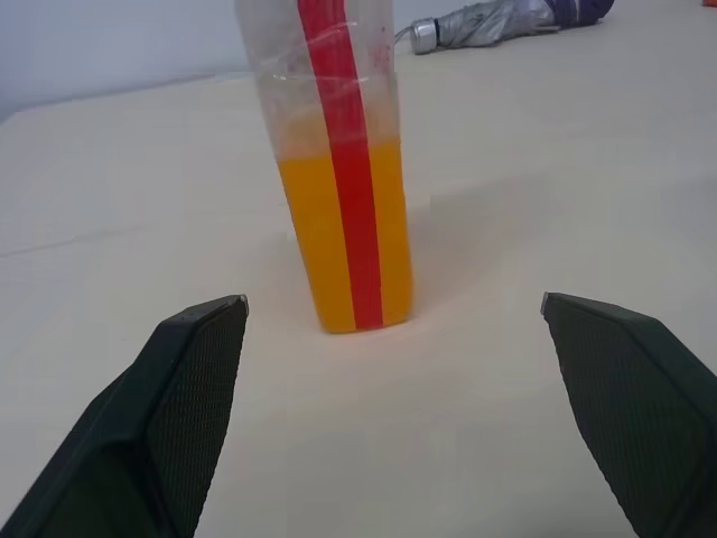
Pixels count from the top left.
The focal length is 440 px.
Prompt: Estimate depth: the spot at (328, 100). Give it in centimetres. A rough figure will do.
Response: ~14 cm

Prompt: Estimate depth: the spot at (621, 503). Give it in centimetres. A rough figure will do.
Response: ~7 cm

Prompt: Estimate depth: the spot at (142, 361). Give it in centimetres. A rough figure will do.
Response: ~7 cm

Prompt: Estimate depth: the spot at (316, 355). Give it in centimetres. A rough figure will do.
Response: ~18 cm

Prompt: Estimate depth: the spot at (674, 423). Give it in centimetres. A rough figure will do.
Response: ~6 cm

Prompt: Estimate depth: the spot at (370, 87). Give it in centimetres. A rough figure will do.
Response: ~14 cm

